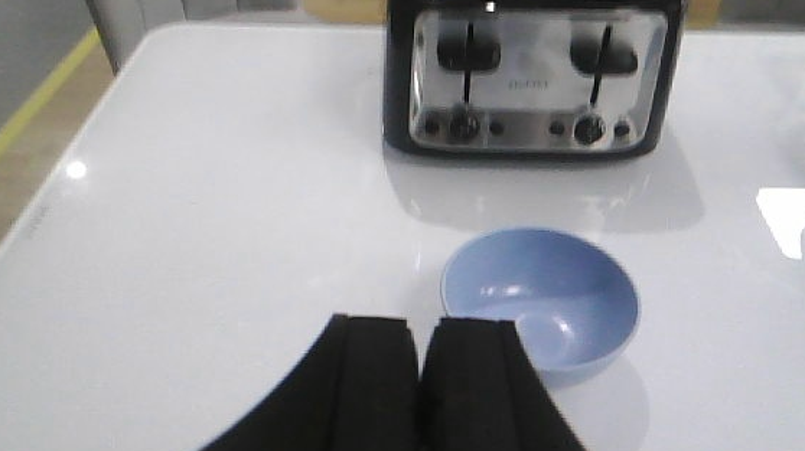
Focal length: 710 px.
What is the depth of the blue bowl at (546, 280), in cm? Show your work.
True span ~ 13.0 cm
Edge pixels: (463, 245), (625, 343)
Span in the image = sqrt((625 - 463)**2 + (343 - 245)**2) = 189 px
Distance from the camera = focal length * true span / span in the image = 710 * 13.0 / 189 = 48.8 cm
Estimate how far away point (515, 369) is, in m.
0.101
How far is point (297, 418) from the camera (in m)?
0.085
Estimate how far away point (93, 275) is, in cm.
56.7
